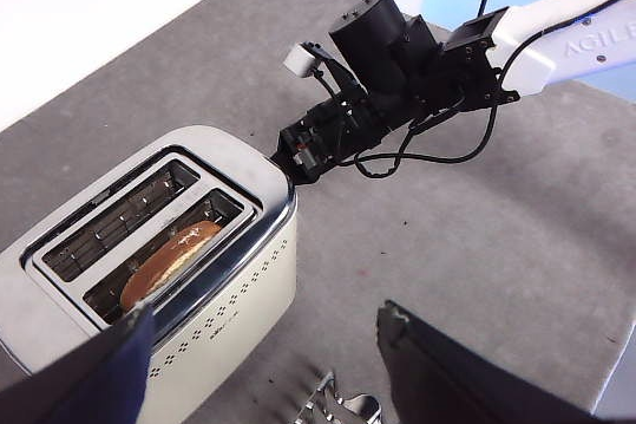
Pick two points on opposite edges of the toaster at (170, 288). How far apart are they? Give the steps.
True size ≈ 21.9 cm
Edge pixels: (76, 194), (242, 361)
Apparent size = √((242 − 76)² + (361 − 194)²) = 235 px
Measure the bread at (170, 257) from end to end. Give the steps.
True size ≈ 9.6 cm
Edge pixels: (120, 302), (210, 222)
Apparent size = √((210 − 120)² + (302 − 222)²) = 120 px
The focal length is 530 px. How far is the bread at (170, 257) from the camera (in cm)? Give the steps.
Depth = focal length × true size ÷ apparent size = 530 × 9.6 ÷ 120 = 42.4 cm
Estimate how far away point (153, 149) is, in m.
0.491
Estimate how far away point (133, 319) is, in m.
0.117
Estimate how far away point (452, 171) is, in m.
0.697
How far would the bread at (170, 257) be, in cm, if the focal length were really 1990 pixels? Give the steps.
Depth = focal length × true size ÷ apparent size = 1990 × 9.6 ÷ 120 = 159.2 cm
